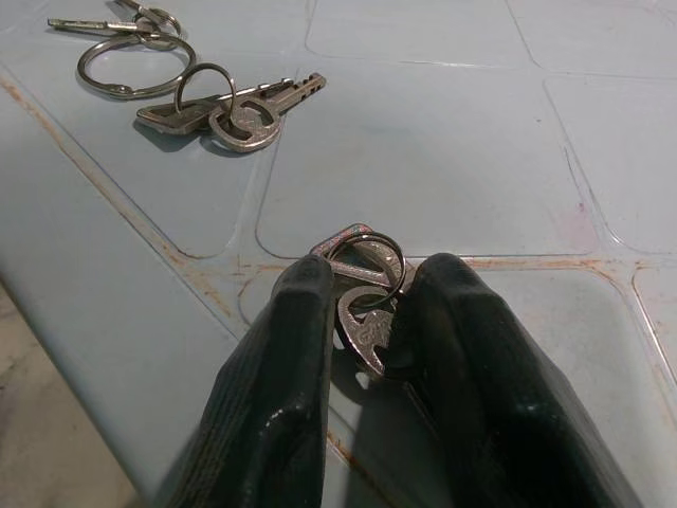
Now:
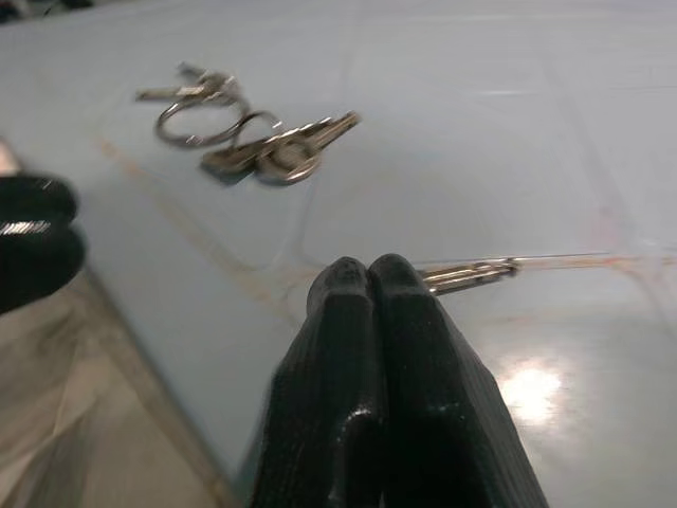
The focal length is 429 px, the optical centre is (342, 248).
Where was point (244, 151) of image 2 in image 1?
[191, 110]
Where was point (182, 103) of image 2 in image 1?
[111, 42]
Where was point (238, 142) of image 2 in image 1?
[182, 98]
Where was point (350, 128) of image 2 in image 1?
[313, 93]
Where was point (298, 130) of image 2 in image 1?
[255, 90]
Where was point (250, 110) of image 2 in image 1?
[195, 61]
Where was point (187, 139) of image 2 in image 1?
[118, 88]
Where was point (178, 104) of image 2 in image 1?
[106, 42]
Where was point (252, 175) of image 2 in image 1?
[199, 140]
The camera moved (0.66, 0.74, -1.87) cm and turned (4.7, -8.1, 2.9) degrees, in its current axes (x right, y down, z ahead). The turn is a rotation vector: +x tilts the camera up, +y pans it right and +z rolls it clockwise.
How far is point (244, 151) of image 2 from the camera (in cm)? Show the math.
Match in image 1: (191, 110)
Lens distortion: small
Without the rotation = (191, 110) rotated by (-4.7, 8.1, -2.9) degrees = (253, 158)
Shift in x = 253 - 244 = 9 px, too small to triangulate
Depth by eye ≈ 15.4 cm
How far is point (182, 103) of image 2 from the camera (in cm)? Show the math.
Match in image 1: (111, 42)
Lens distortion: small
Without the rotation = (111, 42) rotated by (-4.7, 8.1, -2.9) degrees = (182, 104)
Shift in y = 104 - 103 = 1 px, too small to triangulate
Depth by eye ≈ 18.6 cm
